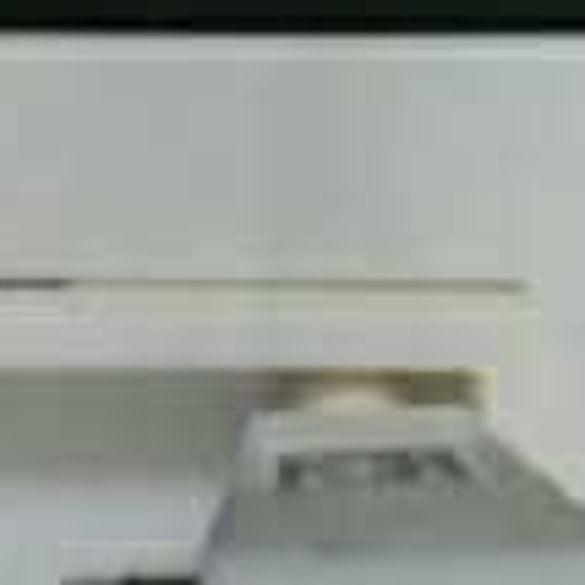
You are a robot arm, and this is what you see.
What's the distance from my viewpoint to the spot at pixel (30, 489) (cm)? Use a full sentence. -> The camera sees the spot at pixel (30, 489) at a depth of 15.2 cm.
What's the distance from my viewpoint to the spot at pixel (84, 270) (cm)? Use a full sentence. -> The camera sees the spot at pixel (84, 270) at a depth of 12.5 cm.
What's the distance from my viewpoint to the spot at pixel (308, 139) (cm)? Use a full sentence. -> The camera sees the spot at pixel (308, 139) at a depth of 12.3 cm.
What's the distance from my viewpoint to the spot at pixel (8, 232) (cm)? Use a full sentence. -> The camera sees the spot at pixel (8, 232) at a depth of 12.5 cm.
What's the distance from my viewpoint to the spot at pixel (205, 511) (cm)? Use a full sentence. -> The camera sees the spot at pixel (205, 511) at a depth of 15.1 cm.
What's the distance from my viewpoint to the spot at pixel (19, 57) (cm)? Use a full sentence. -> The camera sees the spot at pixel (19, 57) at a depth of 12.4 cm.
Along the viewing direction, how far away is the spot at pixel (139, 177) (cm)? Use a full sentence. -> The depth of the spot at pixel (139, 177) is 12.4 cm.
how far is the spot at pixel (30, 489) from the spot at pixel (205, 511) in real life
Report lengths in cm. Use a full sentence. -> Going straight from the spot at pixel (205, 511) to the spot at pixel (30, 489) covers 3.0 cm.
